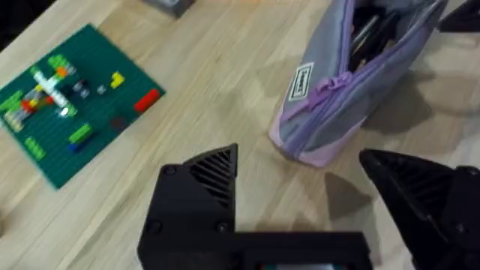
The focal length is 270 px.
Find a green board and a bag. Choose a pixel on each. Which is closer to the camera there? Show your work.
Green board: at (92, 55), depth ≈ 35.8 cm
Bag: at (334, 96), depth ≈ 23.1 cm
Comparison: 23.1 < 35.8
Closer: bag
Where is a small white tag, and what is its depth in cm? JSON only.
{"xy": [301, 83], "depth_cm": 27.1}
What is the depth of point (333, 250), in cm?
10.5
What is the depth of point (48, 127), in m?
0.321
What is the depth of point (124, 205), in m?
0.290
